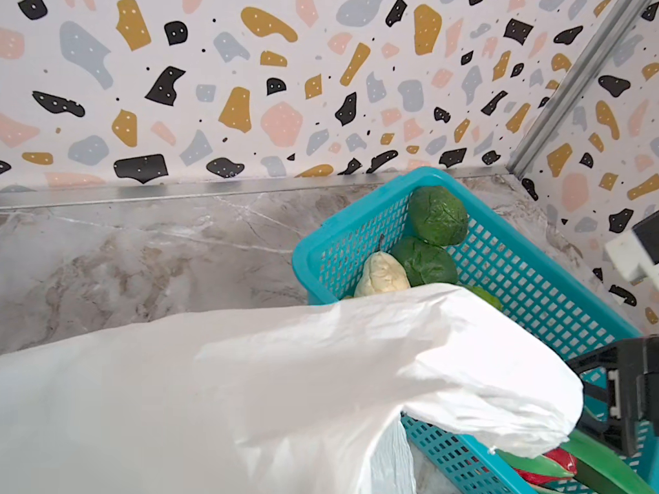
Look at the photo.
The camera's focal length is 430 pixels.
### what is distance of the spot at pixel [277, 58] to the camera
The camera is 52.4 centimeters from the spot at pixel [277, 58].

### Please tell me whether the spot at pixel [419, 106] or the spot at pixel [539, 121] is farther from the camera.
The more distant is the spot at pixel [539, 121].

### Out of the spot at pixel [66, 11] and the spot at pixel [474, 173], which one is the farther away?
The spot at pixel [474, 173], by depth.

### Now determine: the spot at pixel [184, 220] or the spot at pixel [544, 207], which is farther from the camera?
The spot at pixel [544, 207] is more distant.

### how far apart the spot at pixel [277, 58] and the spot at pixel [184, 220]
Roughly 19.9 centimeters in a straight line.

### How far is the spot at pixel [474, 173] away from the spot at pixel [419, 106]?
Somewhere around 19.9 centimeters.

